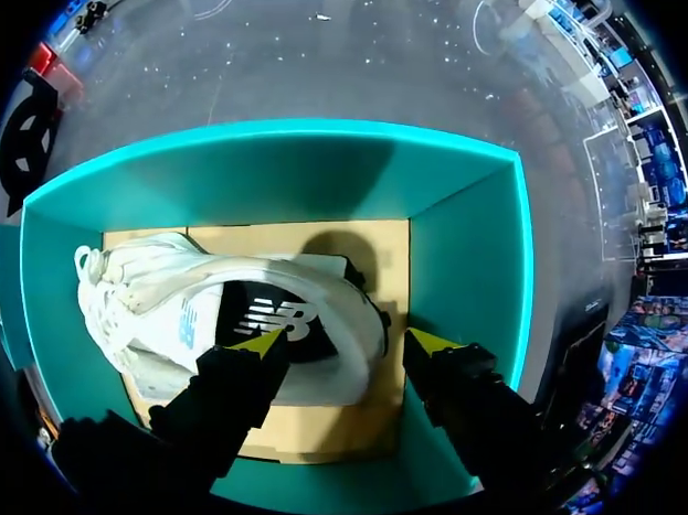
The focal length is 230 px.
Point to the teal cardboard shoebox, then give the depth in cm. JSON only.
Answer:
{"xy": [465, 268], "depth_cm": 12.6}

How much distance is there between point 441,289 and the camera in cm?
15.5

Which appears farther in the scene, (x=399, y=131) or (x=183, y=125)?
(x=183, y=125)

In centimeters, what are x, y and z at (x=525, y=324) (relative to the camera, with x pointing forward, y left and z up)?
(7.9, -8.1, -3.1)

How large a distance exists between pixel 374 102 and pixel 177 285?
251mm

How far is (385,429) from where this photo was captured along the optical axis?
207mm

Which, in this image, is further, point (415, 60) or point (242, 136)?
point (415, 60)

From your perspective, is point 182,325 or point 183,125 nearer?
point 182,325

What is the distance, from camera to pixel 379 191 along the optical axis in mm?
128

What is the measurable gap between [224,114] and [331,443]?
0.38 meters

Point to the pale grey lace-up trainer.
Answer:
(187,312)

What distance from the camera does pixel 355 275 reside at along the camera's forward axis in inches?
7.71

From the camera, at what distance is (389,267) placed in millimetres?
208

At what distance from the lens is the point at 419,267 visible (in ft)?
0.63

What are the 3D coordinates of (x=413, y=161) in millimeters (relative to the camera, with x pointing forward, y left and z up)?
(88, -29, 39)

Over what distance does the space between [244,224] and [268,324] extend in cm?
9.0

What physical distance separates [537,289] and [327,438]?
1.077 feet

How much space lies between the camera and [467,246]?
12.3 centimetres

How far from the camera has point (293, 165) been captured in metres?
0.09
